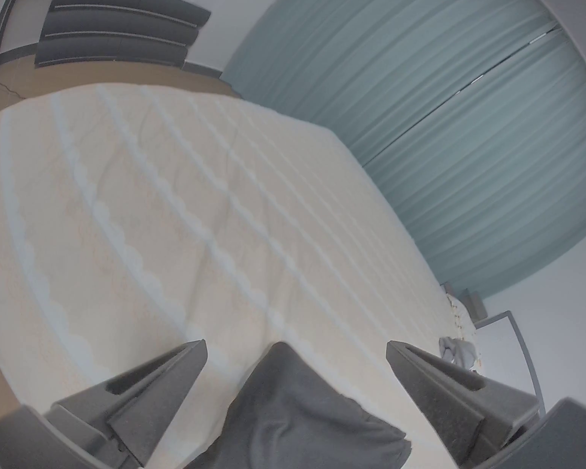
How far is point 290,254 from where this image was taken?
0.28 m

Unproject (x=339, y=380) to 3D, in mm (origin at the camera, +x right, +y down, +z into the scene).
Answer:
(62, 193, 216)

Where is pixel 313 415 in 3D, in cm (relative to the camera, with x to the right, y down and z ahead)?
(2.0, 17.8, 14.6)

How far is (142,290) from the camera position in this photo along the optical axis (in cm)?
13.4

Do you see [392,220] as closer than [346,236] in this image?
No

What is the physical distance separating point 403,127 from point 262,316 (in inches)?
62.00

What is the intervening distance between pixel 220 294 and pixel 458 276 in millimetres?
2064

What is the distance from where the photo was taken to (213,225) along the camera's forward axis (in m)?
0.22

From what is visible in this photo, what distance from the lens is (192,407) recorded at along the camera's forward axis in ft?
0.35

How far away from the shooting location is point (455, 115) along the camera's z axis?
101.0 centimetres

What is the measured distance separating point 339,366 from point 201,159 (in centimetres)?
35.0

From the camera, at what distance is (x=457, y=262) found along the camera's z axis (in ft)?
4.57

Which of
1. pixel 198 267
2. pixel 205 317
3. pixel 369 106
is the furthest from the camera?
pixel 369 106

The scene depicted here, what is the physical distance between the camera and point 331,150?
84.6 cm

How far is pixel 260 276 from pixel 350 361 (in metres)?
0.18

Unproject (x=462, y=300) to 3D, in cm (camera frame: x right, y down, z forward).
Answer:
(162.0, 59.4, 142.7)

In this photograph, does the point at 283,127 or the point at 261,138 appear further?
the point at 283,127

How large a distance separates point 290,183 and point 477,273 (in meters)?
2.00

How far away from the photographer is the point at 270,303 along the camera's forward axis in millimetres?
216

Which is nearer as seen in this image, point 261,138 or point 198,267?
point 198,267

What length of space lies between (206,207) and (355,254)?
33.4 cm

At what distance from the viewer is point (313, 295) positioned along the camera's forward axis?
0.27 meters

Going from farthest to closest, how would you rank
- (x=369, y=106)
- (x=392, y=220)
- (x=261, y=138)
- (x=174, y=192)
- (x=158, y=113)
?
1. (x=369, y=106)
2. (x=392, y=220)
3. (x=261, y=138)
4. (x=158, y=113)
5. (x=174, y=192)
